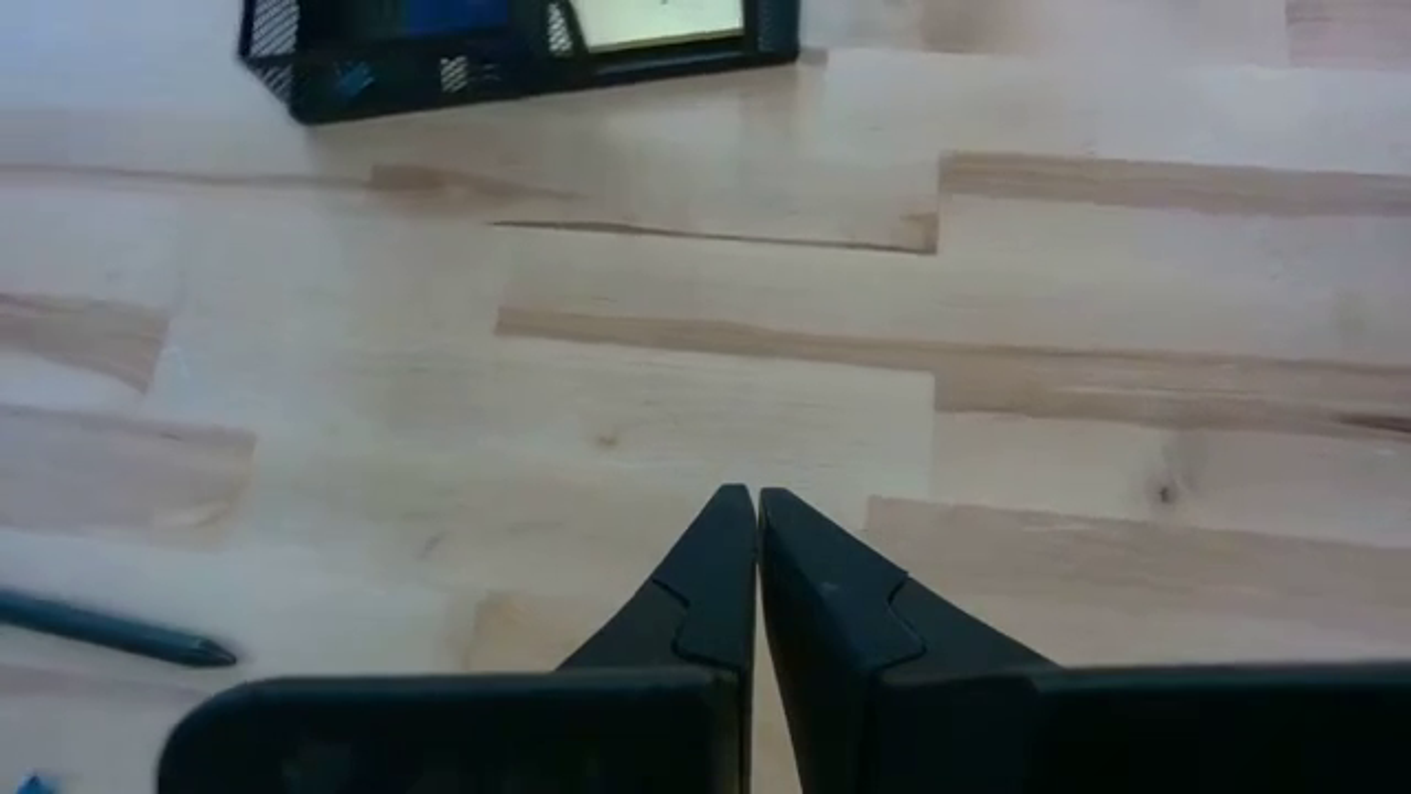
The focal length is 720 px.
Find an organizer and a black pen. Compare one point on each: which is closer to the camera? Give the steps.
Organizer: at (356, 58), depth ≈ 27.7 cm
Black pen: at (47, 616), depth ≈ 24.4 cm
Depths: 24.4 < 27.7
Answer: black pen
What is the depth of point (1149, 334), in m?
0.246
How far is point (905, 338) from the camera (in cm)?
25.2
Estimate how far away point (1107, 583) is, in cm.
22.6
